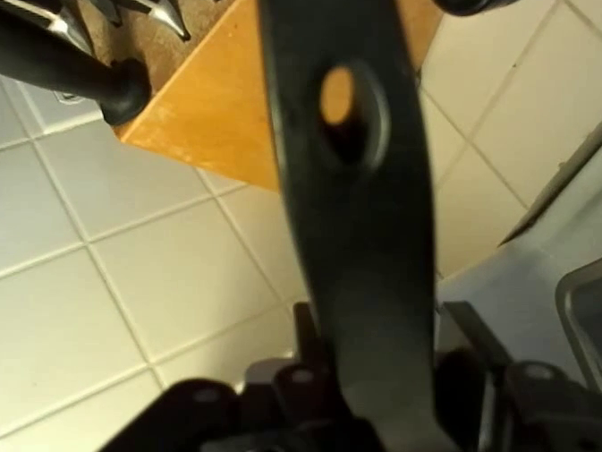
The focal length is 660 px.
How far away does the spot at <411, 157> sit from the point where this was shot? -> The camera is separated from the spot at <411, 157> by 0.111 m.
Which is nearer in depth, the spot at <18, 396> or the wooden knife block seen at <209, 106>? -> Comparing how far the spot at <18, 396> and the wooden knife block seen at <209, 106> are from the camera, the nearer is the wooden knife block seen at <209, 106>.
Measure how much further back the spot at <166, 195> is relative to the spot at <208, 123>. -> From the camera, the spot at <166, 195> is more distant than the spot at <208, 123> by 0.199 m.
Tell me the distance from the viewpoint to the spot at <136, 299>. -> The spot at <136, 299> lies at roughly 0.516 m from the camera.
